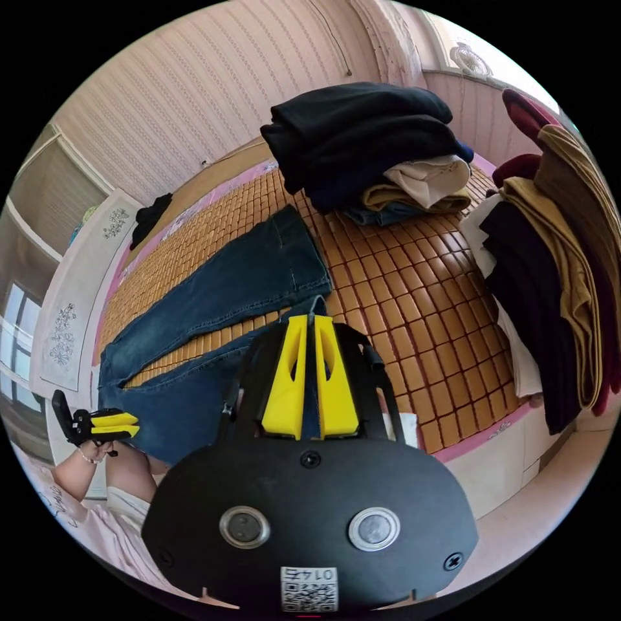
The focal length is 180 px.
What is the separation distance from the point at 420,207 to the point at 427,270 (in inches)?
4.32

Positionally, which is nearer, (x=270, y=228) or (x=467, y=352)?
(x=467, y=352)

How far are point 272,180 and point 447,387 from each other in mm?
676

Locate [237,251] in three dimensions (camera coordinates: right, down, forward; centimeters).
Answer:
(-16.1, -14.4, 36.2)

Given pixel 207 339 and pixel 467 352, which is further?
pixel 207 339

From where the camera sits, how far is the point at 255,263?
324 mm

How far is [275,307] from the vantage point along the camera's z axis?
0.898 feet

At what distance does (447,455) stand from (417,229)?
0.328 metres

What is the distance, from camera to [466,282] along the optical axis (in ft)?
0.642

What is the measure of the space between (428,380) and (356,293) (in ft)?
0.482

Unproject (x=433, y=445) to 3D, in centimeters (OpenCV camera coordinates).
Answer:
(13.7, 14.3, 14.6)

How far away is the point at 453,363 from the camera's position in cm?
17.2

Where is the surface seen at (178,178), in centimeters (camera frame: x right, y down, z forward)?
(-121.7, -127.2, 109.5)

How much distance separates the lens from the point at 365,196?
215mm

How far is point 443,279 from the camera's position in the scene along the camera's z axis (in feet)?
0.686

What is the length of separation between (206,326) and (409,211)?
0.400 meters

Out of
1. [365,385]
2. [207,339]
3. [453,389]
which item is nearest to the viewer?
[365,385]

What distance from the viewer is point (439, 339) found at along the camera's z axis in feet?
0.614

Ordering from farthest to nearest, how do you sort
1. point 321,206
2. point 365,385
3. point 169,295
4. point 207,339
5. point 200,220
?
point 200,220 → point 169,295 → point 207,339 → point 321,206 → point 365,385

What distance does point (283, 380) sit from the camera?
0.075 meters

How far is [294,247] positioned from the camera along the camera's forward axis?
0.976 ft

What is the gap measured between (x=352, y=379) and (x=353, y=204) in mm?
284

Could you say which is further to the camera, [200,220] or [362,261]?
[200,220]
